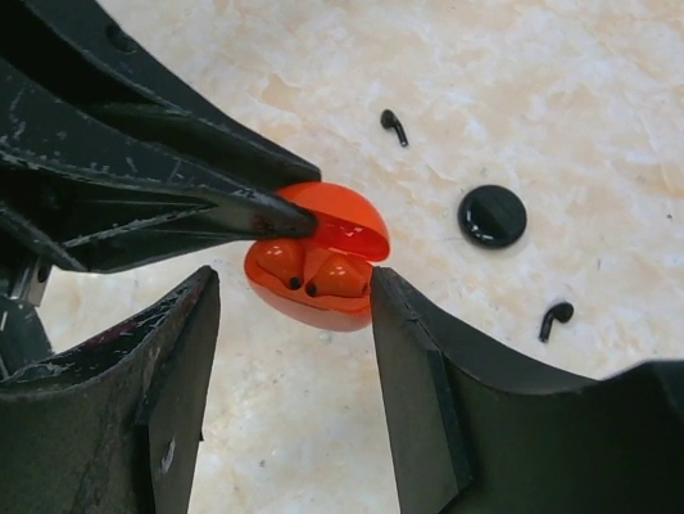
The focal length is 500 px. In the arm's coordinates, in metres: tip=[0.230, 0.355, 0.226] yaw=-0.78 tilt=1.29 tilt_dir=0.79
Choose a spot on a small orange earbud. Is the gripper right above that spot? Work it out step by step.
Small orange earbud: at (280, 257)
Going straight down, the gripper lands at: (298, 293)
Error right in the image ≈ -0.006 m
Error up in the image ≈ 0.012 m
Image right, in the arm's axes = (cos(yaw), sin(yaw)) = (cos(-0.78), sin(-0.78)) = (0.711, -0.703)
Image up, in the arm's axes = (-sin(yaw), cos(yaw)) = (0.703, 0.711)
Move = error right · image right + error up · image up = -0.006 · (0.711, -0.703) + 0.012 · (0.703, 0.711) = (0.004, 0.013) m
Target = tip + move = (0.230, 0.355) + (0.004, 0.013) = (0.234, 0.368) m
Length of the move = √(0.004² + 0.013²) = 0.014 m
Lined up (within 0.02 m)? 0.014 < 0.02, so yes
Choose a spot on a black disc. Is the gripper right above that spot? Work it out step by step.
Black disc: at (492, 211)
Going straight down, the gripper lands at: (298, 293)
Error right in the image ≈ 0.136 m
Error up in the image ≈ 0.103 m
Image right, in the arm's axes = (cos(yaw), sin(yaw)) = (cos(-0.78), sin(-0.78)) = (0.711, -0.703)
Image up, in the arm's axes = (-sin(yaw), cos(yaw)) = (0.703, 0.711)
Move = error right · image right + error up · image up = 0.136 · (0.711, -0.703) + 0.103 · (0.703, 0.711) = (0.169, -0.022) m
Target = tip + move = (0.230, 0.355) + (0.169, -0.022) = (0.399, 0.333) m
Length of the move = √(0.169² + (-0.022)²) = 0.170 m
Lined up (within 0.02 m)? 0.170 ≥ 0.02, so no
